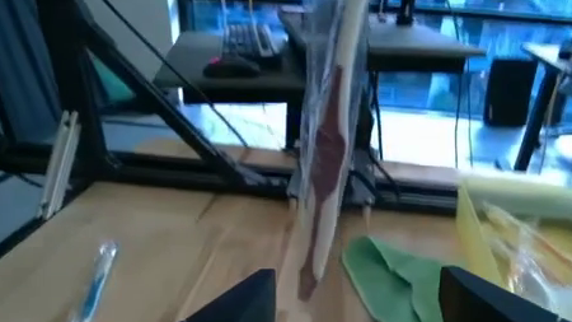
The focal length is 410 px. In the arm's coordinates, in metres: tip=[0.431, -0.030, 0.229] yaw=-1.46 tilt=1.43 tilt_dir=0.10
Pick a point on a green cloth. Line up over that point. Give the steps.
Green cloth: at (395, 276)
Going straight down, the gripper lands: below the image
Gap right in the image ≈ 0.082 m
Gap up in the image ≈ 0.290 m
Image right, in the arm's axes = (cos(yaw), sin(yaw)) = (cos(-1.46), sin(-1.46)) = (0.111, -0.994)
Image up, in the arm's axes = (-sin(yaw), cos(yaw)) = (0.994, 0.111)
Move = gap right × image right + gap up × image up = 0.082 × (0.111, -0.994) + 0.290 × (0.994, 0.111) = (0.297, -0.049) m
New position = tip + move = (0.431, -0.030) + (0.297, -0.049) = (0.728, -0.079) m
Length of the move = √(0.297² + (-0.049)²) = 0.301 m
Lined up before moving (within 0.02 m)? 0.301 ≥ 0.02, so no
